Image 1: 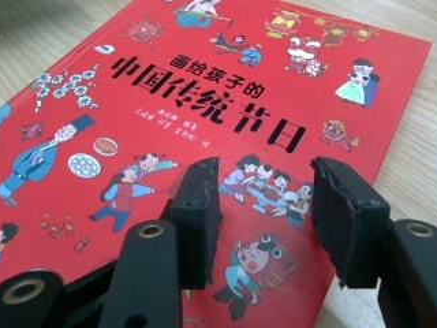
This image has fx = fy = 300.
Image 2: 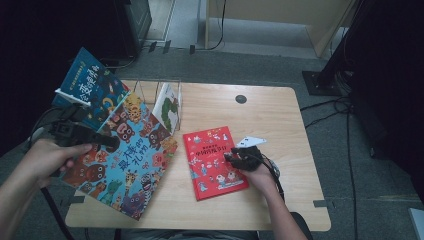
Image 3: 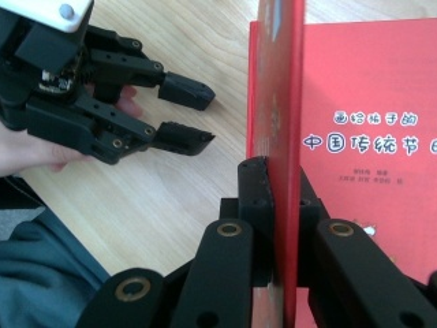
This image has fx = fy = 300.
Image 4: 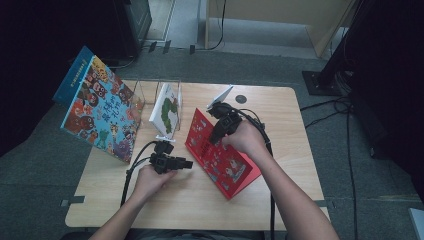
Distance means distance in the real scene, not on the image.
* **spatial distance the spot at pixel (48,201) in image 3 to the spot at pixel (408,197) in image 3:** 34.8 centimeters
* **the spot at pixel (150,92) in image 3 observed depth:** 28.0 centimeters
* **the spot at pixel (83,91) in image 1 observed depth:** 15.8 centimeters
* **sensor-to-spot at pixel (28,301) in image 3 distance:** 30.0 centimeters
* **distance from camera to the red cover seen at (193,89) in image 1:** 14.9 centimeters
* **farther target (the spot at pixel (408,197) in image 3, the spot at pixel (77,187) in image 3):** the spot at pixel (77,187) in image 3
